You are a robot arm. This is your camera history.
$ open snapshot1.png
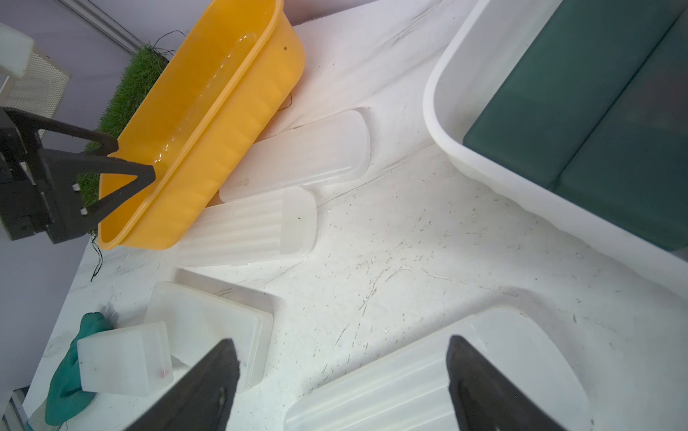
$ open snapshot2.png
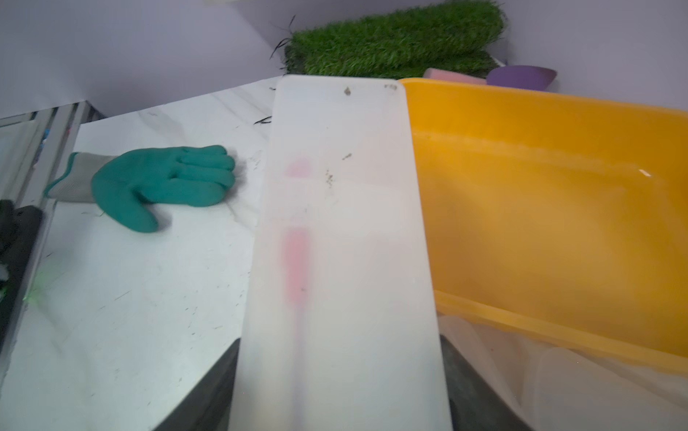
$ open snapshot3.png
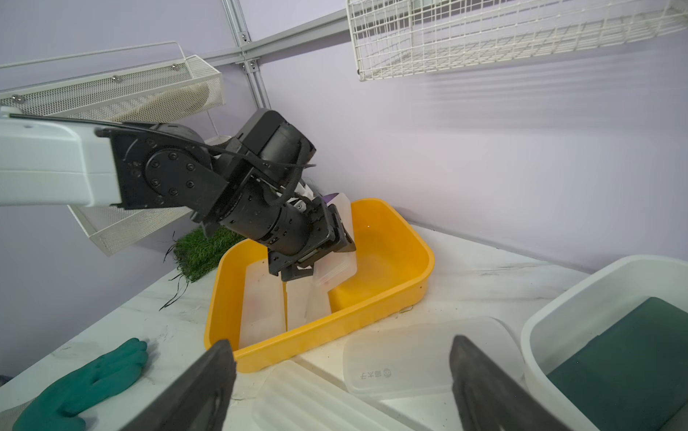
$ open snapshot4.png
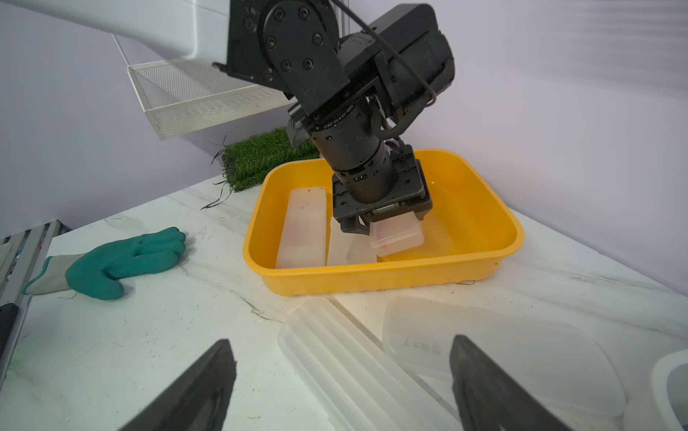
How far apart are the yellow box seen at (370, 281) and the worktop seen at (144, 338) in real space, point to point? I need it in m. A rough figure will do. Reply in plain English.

Between the yellow box seen at (370, 281) and the worktop seen at (144, 338), the distance is 0.29 metres.

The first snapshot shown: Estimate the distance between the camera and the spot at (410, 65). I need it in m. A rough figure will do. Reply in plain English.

Judging by eye, the spot at (410, 65) is 0.28 metres from the camera.

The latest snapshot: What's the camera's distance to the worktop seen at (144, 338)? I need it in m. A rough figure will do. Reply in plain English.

The estimated depth of the worktop seen at (144, 338) from the camera is 0.30 metres.

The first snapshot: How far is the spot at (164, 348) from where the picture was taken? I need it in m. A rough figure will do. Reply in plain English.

The depth of the spot at (164, 348) is 0.28 metres.

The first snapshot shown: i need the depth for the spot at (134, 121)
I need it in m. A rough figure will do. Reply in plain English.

The spot at (134, 121) lies at roughly 0.38 metres from the camera.

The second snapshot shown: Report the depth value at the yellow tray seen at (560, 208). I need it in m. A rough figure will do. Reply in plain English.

The distance between the lens and the yellow tray seen at (560, 208) is 0.28 metres.

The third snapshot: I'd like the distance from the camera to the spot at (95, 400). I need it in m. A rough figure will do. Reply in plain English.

The range from the camera to the spot at (95, 400) is 0.36 metres.

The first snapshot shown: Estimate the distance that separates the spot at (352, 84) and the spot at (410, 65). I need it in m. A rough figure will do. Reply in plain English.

From the spot at (352, 84) to the spot at (410, 65) it is 0.07 metres.

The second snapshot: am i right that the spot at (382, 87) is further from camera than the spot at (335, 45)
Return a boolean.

false

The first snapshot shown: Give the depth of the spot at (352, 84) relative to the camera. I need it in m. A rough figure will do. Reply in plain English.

The spot at (352, 84) sits 0.31 metres from the camera.

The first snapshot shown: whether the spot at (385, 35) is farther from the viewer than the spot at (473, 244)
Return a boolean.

true

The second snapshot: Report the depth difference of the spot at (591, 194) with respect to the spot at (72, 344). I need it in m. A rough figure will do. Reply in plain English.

Relative to the spot at (72, 344), the spot at (591, 194) is further back by 0.08 metres.

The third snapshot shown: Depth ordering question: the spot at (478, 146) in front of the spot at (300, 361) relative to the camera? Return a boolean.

false

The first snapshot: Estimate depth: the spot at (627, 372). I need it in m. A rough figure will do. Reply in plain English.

The spot at (627, 372) appears at a camera distance of 0.15 metres.

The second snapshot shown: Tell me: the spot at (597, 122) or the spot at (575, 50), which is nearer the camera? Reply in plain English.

Between the spot at (597, 122) and the spot at (575, 50), the one that comes first in depth is the spot at (597, 122).

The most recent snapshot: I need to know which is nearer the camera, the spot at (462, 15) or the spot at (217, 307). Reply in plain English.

Depth-wise, of the spot at (462, 15) and the spot at (217, 307), the nearer is the spot at (217, 307).

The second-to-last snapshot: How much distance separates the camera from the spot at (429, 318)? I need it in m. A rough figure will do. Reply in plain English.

The z-distance from the camera to the spot at (429, 318) is 0.38 metres.

